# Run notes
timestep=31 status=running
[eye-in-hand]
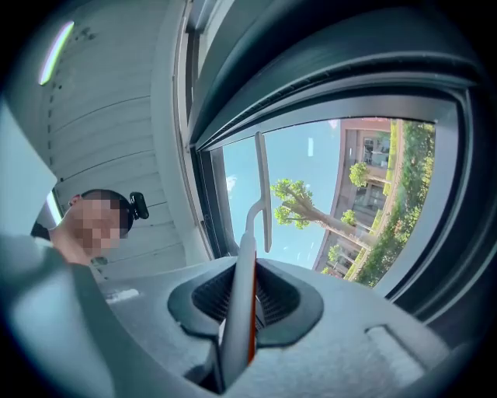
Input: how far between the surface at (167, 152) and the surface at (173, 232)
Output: 1105 millimeters
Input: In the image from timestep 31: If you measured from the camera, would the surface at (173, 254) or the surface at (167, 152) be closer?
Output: the surface at (167, 152)
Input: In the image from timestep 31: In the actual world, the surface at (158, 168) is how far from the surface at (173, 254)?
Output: 1303 millimeters
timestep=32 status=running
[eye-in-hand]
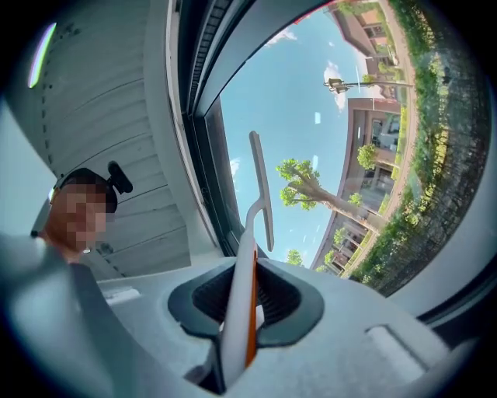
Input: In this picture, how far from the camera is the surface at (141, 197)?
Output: 1186 millimeters
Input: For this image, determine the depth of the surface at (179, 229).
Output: 1593 millimeters
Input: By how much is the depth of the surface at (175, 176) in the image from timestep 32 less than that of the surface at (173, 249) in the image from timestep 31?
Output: 410 millimeters
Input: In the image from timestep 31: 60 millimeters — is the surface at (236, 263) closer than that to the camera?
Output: no
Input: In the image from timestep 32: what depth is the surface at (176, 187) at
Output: 1230 millimeters
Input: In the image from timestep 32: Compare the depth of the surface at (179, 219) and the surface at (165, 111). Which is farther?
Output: the surface at (179, 219)
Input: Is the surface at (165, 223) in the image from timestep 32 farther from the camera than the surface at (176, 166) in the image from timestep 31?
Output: yes
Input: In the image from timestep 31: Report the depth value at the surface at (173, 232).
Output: 1507 millimeters
